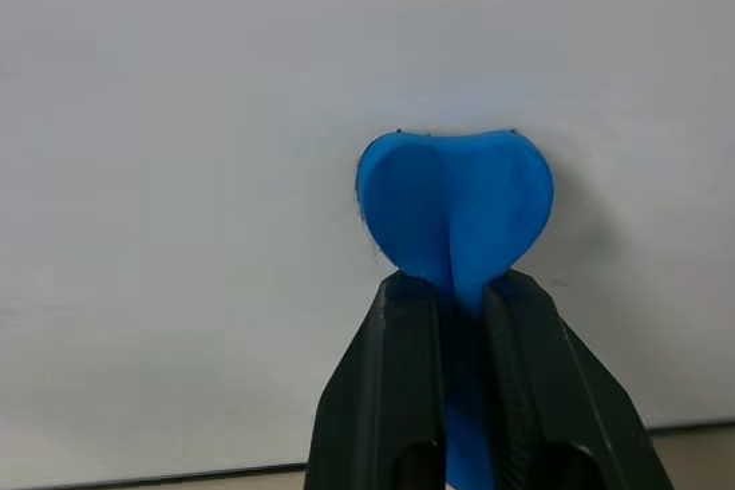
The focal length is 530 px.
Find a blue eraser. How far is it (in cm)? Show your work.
Pixel: (454, 205)
Edges: (454, 137), (454, 487)
Span in the image = 487 - 137 = 350 px
Real span: about 6.0 cm
Distance from the camera = focal length * real span / span in the image = 530 * 6.0 / 350 = 9.1 cm
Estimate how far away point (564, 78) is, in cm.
9.2
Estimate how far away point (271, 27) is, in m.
0.086
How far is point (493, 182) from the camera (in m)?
0.084
